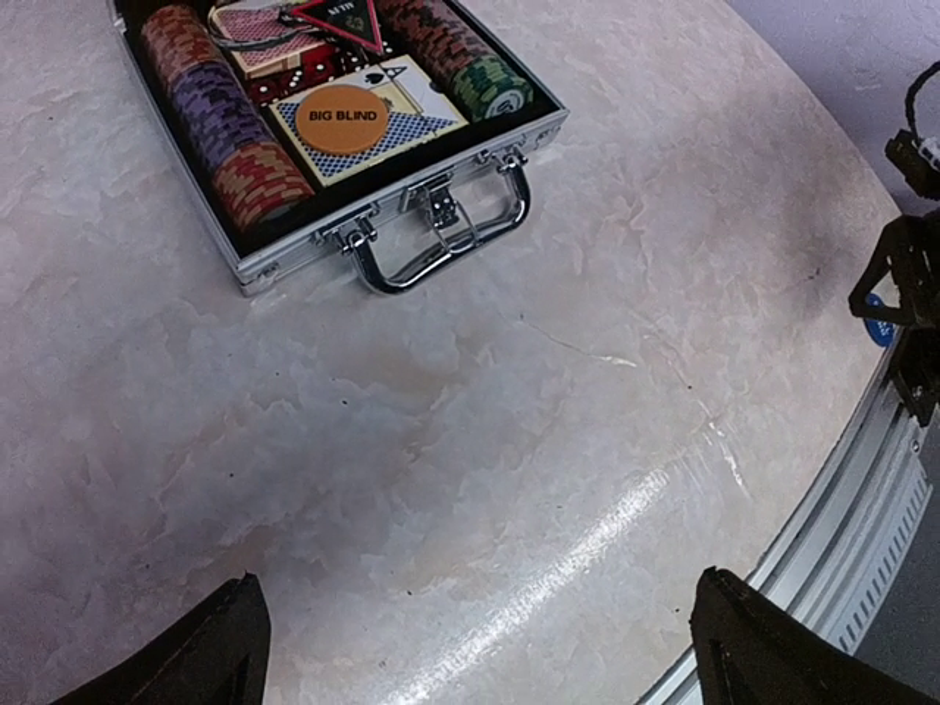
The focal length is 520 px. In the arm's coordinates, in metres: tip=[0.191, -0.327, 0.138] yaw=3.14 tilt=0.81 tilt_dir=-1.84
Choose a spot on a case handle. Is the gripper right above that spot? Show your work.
Case handle: at (451, 248)
Spot straight below the gripper: (398, 561)
Offset right in the image ≈ 0.022 m
Offset up in the image ≈ 0.146 m
Image right, in the arm's axes = (cos(yaw), sin(yaw)) = (cos(3.14), sin(3.14)) = (-1.000, 0.002)
Image up, in the arm's axes = (-sin(yaw), cos(yaw)) = (-0.002, -1.000)
Move = offset right × image right + offset up × image up = 0.022 × (-1.000, 0.002) + 0.146 × (-0.002, -1.000) = (-0.022, -0.146) m
New position = tip + move = (0.191, -0.327) + (-0.022, -0.146) = (0.169, -0.473) m
Distance to move = √((-0.022)² + (-0.146)²) = 0.148 m
Lined up (within 0.02 m)? 0.148 ≥ 0.02, so no
